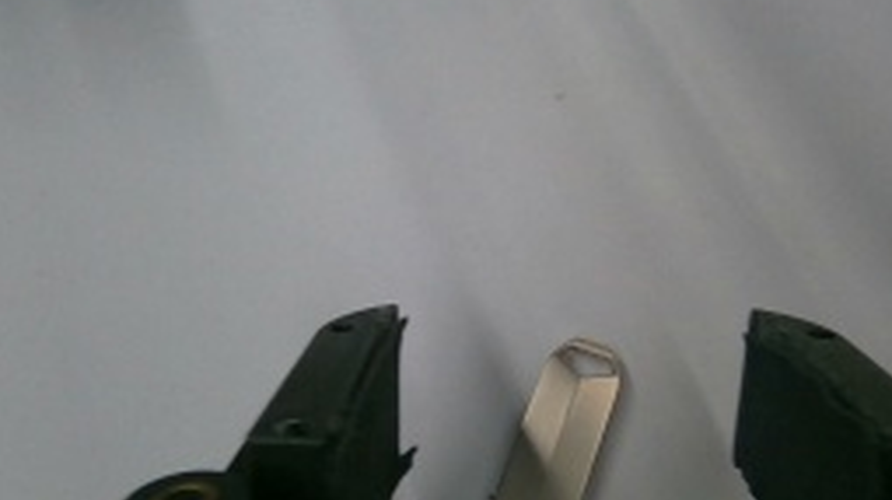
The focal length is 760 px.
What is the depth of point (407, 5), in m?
0.153
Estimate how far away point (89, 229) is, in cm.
14.0
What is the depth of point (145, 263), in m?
0.136
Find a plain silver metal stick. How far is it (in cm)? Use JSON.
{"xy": [550, 470], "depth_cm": 11.6}
